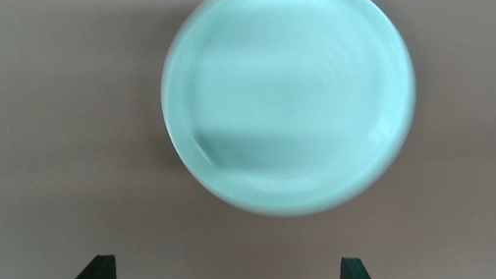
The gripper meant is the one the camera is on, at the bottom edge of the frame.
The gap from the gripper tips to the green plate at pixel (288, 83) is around 162mm.
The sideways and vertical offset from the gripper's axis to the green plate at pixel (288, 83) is 37mm to the right and 80mm up.
